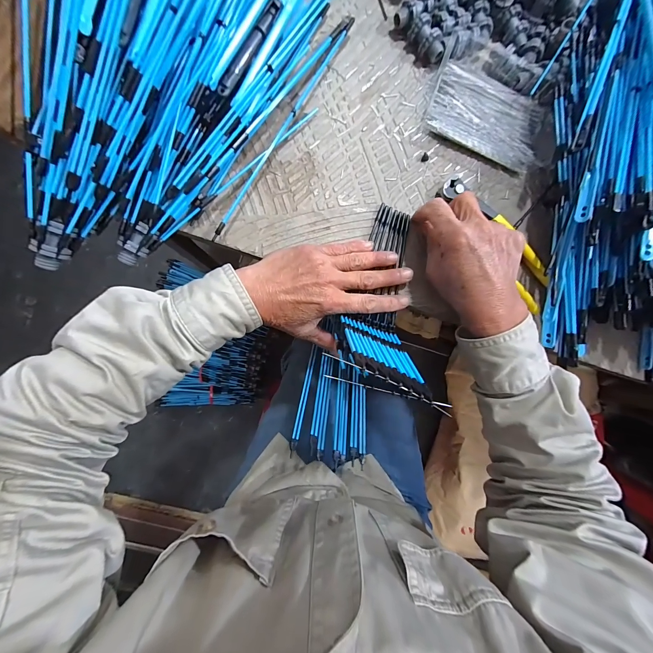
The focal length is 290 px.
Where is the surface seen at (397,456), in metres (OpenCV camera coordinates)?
(0.121, 0.220, 0.484)

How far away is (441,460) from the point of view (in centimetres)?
97.6

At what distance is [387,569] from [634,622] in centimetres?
15.1

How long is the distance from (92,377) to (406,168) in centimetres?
33.8

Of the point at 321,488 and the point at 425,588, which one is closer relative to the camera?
the point at 425,588

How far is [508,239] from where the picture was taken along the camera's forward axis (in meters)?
0.245

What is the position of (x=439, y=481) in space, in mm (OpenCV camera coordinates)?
(377, 516, 955)

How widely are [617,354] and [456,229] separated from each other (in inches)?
10.39

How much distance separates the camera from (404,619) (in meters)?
0.163

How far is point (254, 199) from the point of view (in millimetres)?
283

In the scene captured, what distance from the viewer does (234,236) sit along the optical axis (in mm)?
279

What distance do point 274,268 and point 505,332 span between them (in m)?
0.210

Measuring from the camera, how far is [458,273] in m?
0.245

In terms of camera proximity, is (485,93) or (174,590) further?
(485,93)

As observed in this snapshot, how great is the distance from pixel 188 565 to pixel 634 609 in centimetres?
29.7

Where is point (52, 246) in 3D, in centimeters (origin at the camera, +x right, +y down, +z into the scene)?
(-20.6, -6.0, 21.5)

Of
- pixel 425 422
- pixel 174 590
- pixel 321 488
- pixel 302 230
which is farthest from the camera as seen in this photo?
pixel 425 422

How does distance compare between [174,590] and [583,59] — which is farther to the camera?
[583,59]

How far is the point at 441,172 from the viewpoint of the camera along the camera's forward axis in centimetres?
31.0

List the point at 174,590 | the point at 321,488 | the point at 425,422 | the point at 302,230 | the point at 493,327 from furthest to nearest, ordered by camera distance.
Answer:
1. the point at 425,422
2. the point at 321,488
3. the point at 302,230
4. the point at 493,327
5. the point at 174,590

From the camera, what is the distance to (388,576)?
19.5cm

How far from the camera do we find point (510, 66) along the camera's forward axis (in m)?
0.298

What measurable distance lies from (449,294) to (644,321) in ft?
0.792
